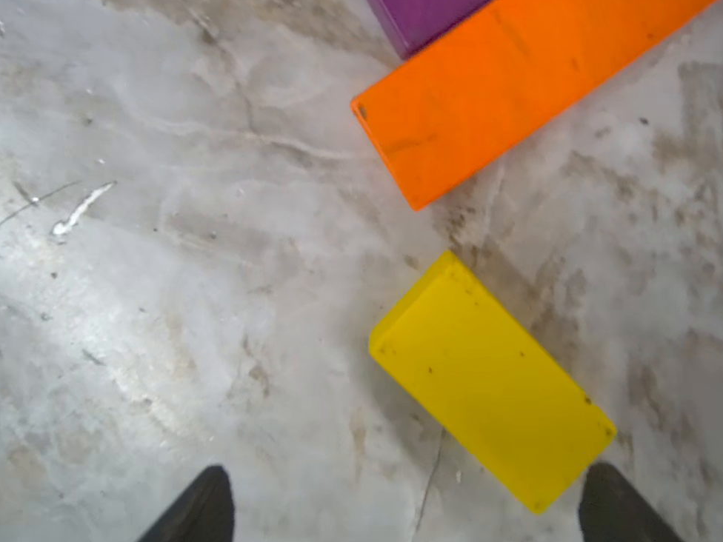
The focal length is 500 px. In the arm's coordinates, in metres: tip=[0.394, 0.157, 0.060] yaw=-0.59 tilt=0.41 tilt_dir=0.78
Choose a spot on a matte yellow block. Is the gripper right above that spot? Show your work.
Matte yellow block: pixel (452, 345)
Spot straight below the gripper: (399, 396)
Offset right in the picture ~ 0.012 m
Offset up in the picture ~ 0.019 m
Picture right, in the arm's axes = (cos(yaw), sin(yaw)) = (cos(-0.59), sin(-0.59)) = (0.831, -0.556)
Picture up, in the arm's axes = (-sin(yaw), cos(yaw)) = (0.556, 0.831)
Move = offset right * picture right + offset up * picture up = 0.012 * (0.831, -0.556) + 0.019 * (0.556, 0.831) = (0.021, 0.009) m
New position = tip + move = (0.394, 0.157) + (0.021, 0.009) = (0.415, 0.166) m
Length of the move = sqrt(0.021**2 + 0.009**2) = 0.023 m
Lined up (within 0.02 m)? 0.023 >= 0.02, so no
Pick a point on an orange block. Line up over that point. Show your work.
Orange block: pixel (516, 64)
Spot straight below the gripper: (399, 396)
Offset right in the picture ~ 0.025 m
Offset up in the picture ~ 0.081 m
Picture right, in the arm's axes = (cos(yaw), sin(yaw)) = (cos(-0.59), sin(-0.59)) = (0.831, -0.556)
Picture up, in the arm's axes = (-sin(yaw), cos(yaw)) = (0.556, 0.831)
Move = offset right * picture right + offset up * picture up = 0.025 * (0.831, -0.556) + 0.081 * (0.556, 0.831) = (0.066, 0.053) m
New position = tip + move = (0.394, 0.157) + (0.066, 0.053) = (0.460, 0.210) m
Length of the move = sqrt(0.066**2 + 0.053**2) = 0.085 m
Lined up before the move (within 0.02 m)? 0.085 >= 0.02, so no
